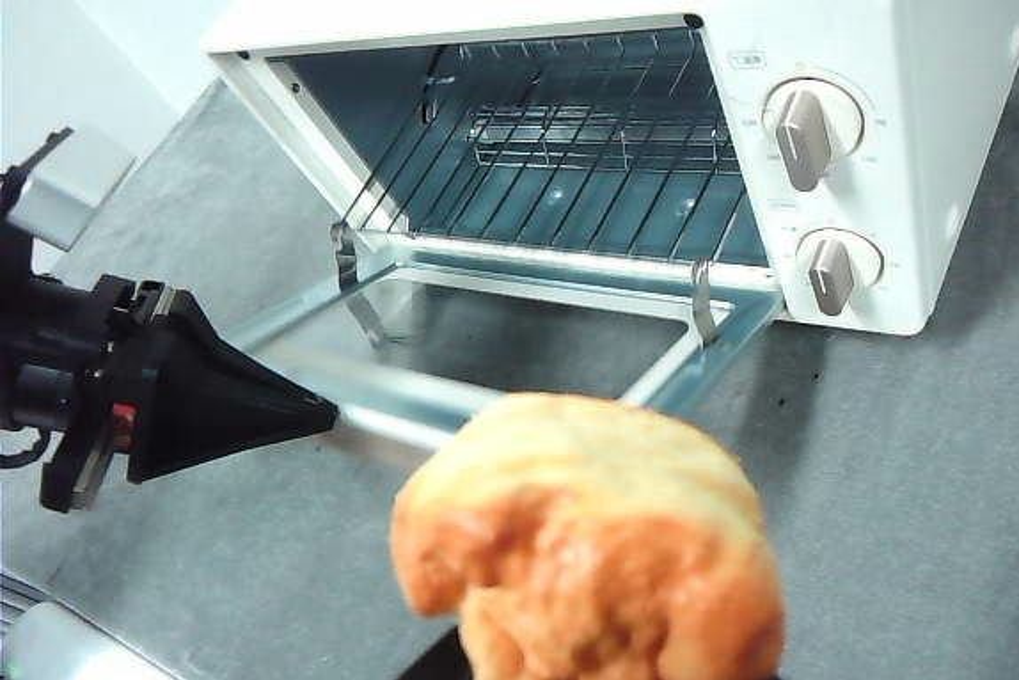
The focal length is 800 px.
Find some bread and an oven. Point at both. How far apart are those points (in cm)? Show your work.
Bread: pixel (586, 586), depth ~ 8.0 cm
Oven: pixel (925, 160), depth ~ 29.7 cm
Offset in the image plane ~ 16.9 cm
Depth offset = 29.7 - 8.0 = 21.7 cm
Total distance = sqrt(offset in the image plane**2 + depth offset**2) = sqrt(16.9**2 + 21.7**2) = 27.5 cm
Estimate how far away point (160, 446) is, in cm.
35.1
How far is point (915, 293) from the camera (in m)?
0.347
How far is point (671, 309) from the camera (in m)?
0.431
